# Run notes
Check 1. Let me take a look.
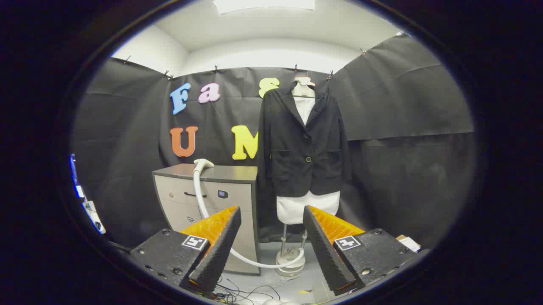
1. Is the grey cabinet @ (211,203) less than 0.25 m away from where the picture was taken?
no
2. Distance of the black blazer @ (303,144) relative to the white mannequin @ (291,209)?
I'd say 0.357 m.
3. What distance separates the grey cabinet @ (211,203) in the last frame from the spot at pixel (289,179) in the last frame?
It's about 0.368 m.
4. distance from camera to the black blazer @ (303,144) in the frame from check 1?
The camera is 0.630 m from the black blazer @ (303,144) in the frame from check 1.
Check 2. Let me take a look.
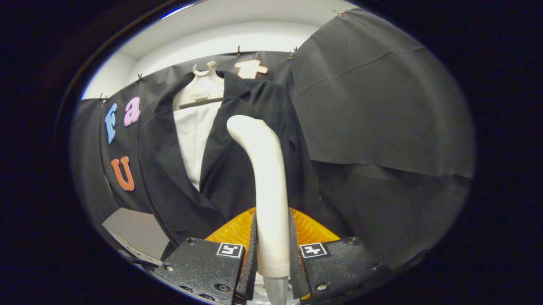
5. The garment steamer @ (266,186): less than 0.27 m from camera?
yes
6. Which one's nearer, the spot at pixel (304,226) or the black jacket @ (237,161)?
That's the spot at pixel (304,226).
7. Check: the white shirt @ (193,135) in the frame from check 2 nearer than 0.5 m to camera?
yes
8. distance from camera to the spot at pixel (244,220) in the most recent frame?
The depth is 0.108 m.
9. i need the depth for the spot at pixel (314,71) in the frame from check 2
Estimated at 0.520 m.
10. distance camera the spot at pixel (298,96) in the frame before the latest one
Somewhere near 0.662 m.
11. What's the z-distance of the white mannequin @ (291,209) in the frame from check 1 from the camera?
Depth: 0.581 m.
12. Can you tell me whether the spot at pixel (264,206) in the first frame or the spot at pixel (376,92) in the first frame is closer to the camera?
It's the spot at pixel (376,92) in the first frame.
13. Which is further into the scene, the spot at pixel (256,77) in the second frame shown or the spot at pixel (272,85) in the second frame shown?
The spot at pixel (256,77) in the second frame shown is the farther one.
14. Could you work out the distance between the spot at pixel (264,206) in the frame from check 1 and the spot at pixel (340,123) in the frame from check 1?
0.865 m or so.
